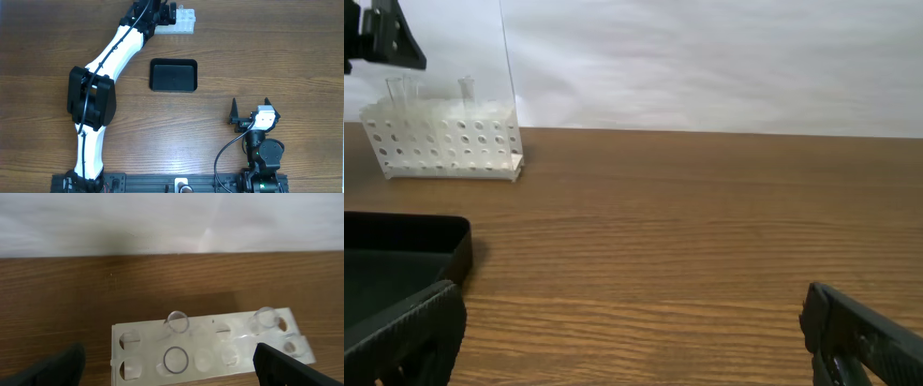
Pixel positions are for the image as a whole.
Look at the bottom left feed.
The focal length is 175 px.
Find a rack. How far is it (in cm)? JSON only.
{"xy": [209, 348], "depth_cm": 15.7}
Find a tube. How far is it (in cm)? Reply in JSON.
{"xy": [264, 317], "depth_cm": 16.7}
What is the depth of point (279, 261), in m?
0.33
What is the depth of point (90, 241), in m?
0.26
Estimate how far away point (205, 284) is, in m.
0.29
